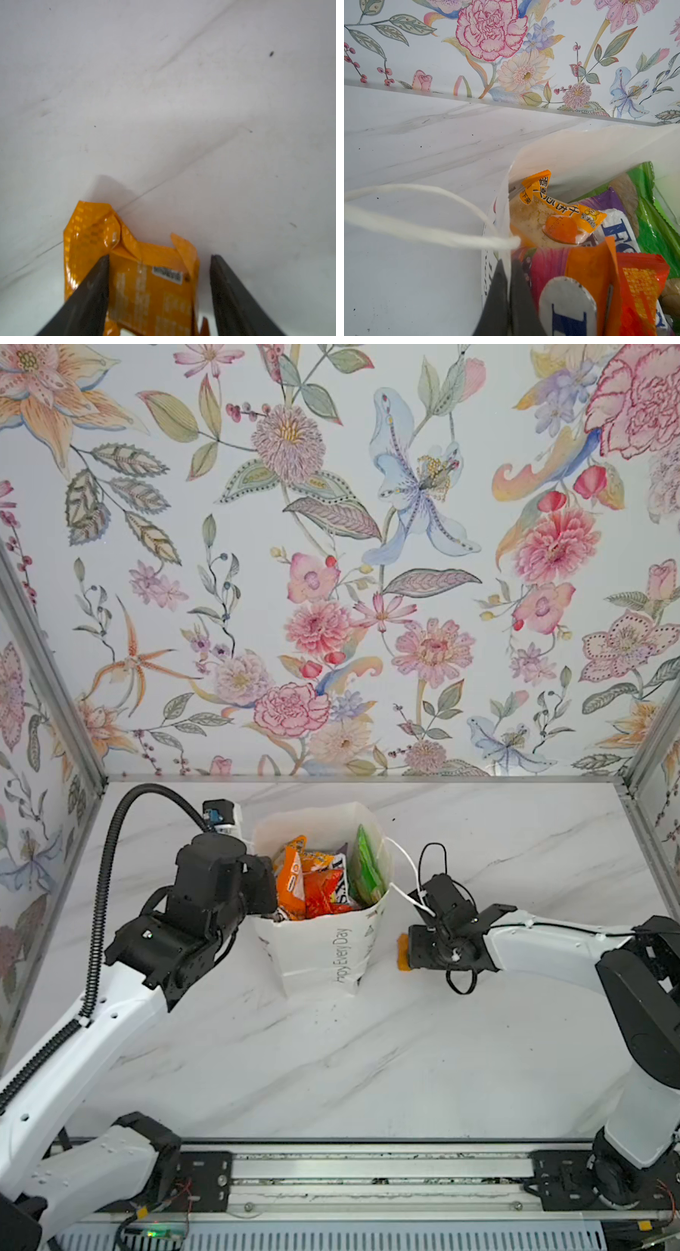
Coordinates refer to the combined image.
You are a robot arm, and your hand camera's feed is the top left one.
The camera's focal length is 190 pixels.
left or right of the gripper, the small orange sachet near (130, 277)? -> left
